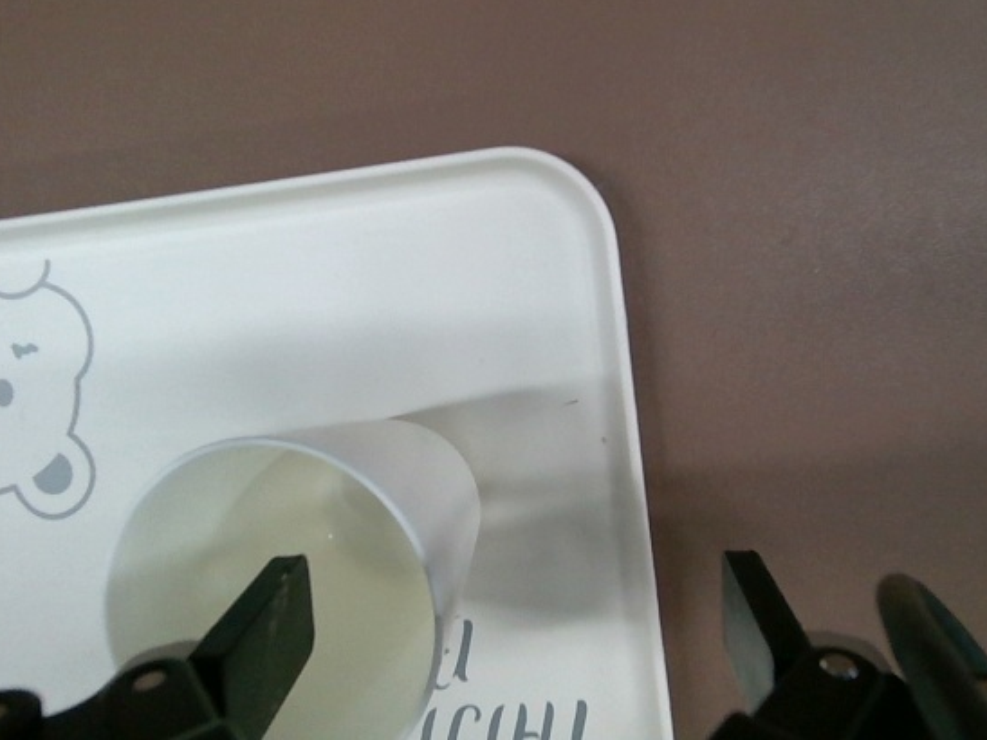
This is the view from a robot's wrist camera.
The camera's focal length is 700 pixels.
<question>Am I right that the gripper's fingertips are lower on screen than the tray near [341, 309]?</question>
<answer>Yes.</answer>
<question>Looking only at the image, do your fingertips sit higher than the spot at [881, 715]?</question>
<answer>Yes.</answer>
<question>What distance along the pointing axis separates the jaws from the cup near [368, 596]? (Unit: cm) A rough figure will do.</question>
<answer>5 cm.</answer>
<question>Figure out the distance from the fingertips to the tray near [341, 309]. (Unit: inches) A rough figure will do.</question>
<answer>4 in.</answer>
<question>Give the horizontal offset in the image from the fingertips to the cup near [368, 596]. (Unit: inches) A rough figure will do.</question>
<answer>2 in left.</answer>
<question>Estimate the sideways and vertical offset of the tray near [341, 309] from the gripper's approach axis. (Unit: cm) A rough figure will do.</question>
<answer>6 cm left and 5 cm up.</answer>
